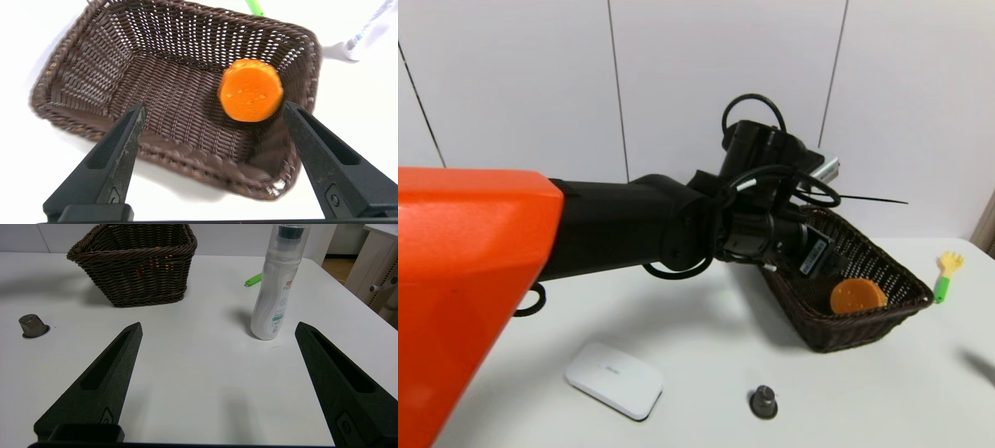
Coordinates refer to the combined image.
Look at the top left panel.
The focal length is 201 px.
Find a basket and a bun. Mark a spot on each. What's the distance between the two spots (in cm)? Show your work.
Basket: pixel (174, 46), depth ≈ 31.7 cm
Bun: pixel (250, 90), depth ≈ 24.7 cm
Offset across the image ≈ 12.6 cm
Depth offset = 31.7 - 24.7 = 7.0 cm
Distance = √(offset across the image² + depth offset²) = √(12.6² + 7.0²) = 14.4 cm
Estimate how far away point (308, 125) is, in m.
0.097
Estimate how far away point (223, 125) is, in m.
0.299
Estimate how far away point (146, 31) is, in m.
0.310
